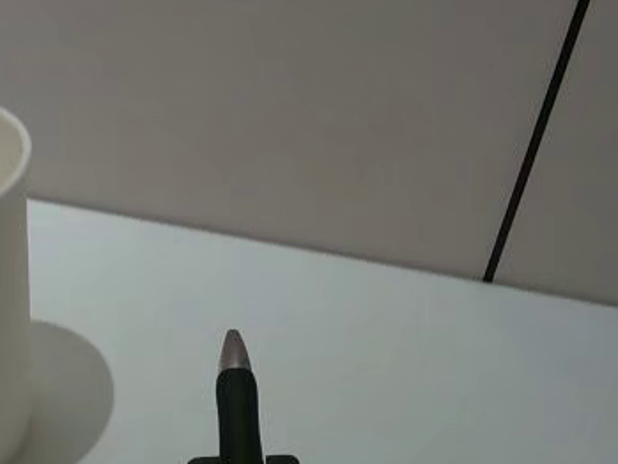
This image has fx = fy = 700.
The surface at x=303, y=427 vs the surface at x=179, y=268: is the first one nearer the camera? Answer: Yep
Which is nearer to the camera, would you say: the surface at x=232, y=170 or the surface at x=61, y=356? Answer in a sentence. Answer: Comparing how far the surface at x=232, y=170 and the surface at x=61, y=356 are from the camera, the nearer is the surface at x=61, y=356.
At what distance from the camera does the surface at x=464, y=294 appear, in centimetres? Answer in a sentence. Answer: Looking through the camera, the surface at x=464, y=294 is about 34.8 centimetres away.
What's the depth of the surface at x=393, y=229 in this frame, in centimetres? Answer in a sentence. Answer: Measured from the camera, the surface at x=393, y=229 is 34.6 centimetres away.
Estimate the distance between the camera and the surface at x=411, y=326. Use centimetres. Answer in a sentence. Answer: The surface at x=411, y=326 appears at a camera distance of 32.8 centimetres.
How far would I have to move to get from the surface at x=411, y=326 to the surface at x=232, y=170 in a straight line, in centimetres? Answer in a sentence. Answer: As the crow flies, the surface at x=411, y=326 to the surface at x=232, y=170 is 11.3 centimetres.
If I drew a straight line from the surface at x=179, y=268 to the surface at x=393, y=229, how long would it be, in centimetres? Answer in a sentence. Answer: A string stretched from the surface at x=179, y=268 to the surface at x=393, y=229 would measure 10.6 centimetres.
